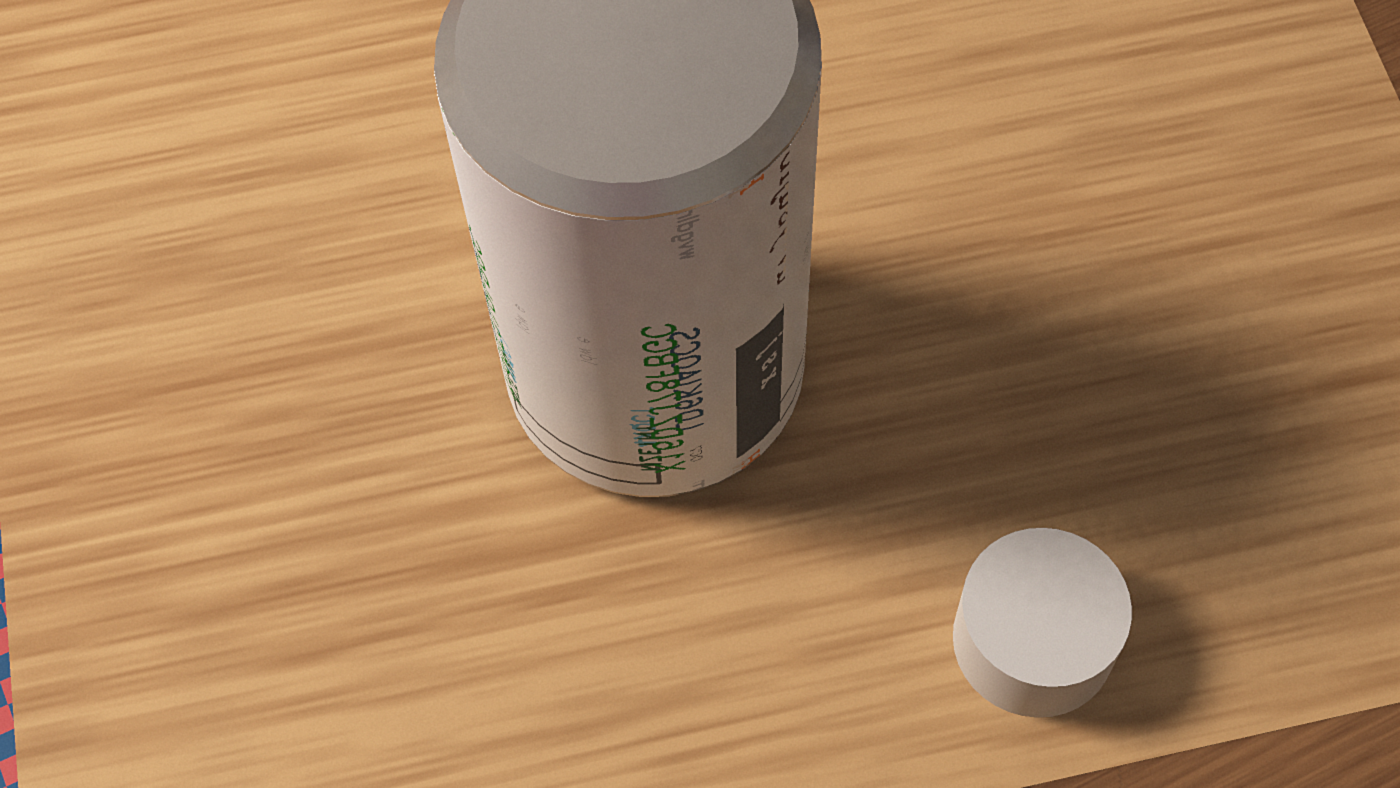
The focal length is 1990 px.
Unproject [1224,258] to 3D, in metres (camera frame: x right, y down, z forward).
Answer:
(0.120, -0.031, 0.455)

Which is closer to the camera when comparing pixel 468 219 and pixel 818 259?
pixel 468 219

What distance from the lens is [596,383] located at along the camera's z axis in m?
0.38

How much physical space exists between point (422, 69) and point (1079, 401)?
176mm

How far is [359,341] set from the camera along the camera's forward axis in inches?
17.70

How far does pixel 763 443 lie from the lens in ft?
1.40

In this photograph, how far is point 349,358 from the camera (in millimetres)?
448

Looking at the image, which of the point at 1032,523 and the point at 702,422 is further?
the point at 1032,523

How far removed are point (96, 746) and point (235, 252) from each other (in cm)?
11.8

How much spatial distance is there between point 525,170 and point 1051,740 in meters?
0.17

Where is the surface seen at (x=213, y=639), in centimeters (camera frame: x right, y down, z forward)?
(-10.2, 5.2, 41.9)

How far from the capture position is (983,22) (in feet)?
1.59

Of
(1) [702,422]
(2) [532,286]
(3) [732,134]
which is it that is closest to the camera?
(3) [732,134]

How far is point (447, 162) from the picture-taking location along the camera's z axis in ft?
1.54

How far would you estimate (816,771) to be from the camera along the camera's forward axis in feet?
1.32

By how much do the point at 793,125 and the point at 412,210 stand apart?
0.516 ft

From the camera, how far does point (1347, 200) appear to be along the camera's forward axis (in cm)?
46.1
